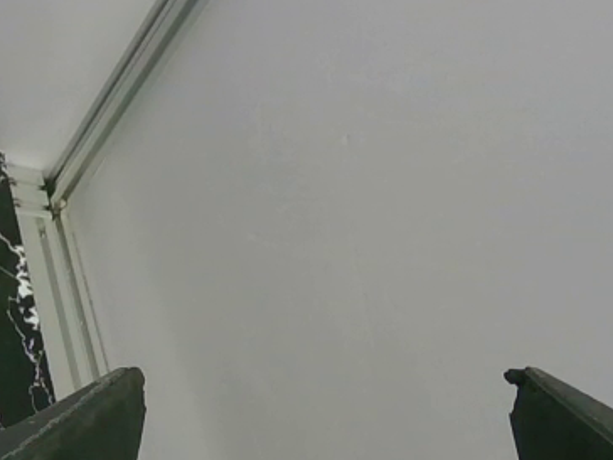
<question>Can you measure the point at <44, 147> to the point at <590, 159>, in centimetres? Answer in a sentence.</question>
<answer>The distance from the point at <44, 147> to the point at <590, 159> is 60.2 centimetres.</answer>
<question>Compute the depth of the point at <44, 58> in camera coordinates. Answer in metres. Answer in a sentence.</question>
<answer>From the lens, the point at <44, 58> is about 0.670 metres away.</answer>
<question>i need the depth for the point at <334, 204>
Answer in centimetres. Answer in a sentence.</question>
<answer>Along the camera's viewing axis, the point at <334, 204> is 49.6 centimetres out.</answer>
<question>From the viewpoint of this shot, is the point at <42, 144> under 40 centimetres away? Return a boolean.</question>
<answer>False</answer>
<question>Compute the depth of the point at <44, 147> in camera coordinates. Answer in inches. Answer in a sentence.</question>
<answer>From the viewpoint of this photo, the point at <44, 147> is 29.9 inches away.</answer>
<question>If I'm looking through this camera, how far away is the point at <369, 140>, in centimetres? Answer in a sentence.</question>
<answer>The camera sees the point at <369, 140> at a depth of 48.0 centimetres.</answer>
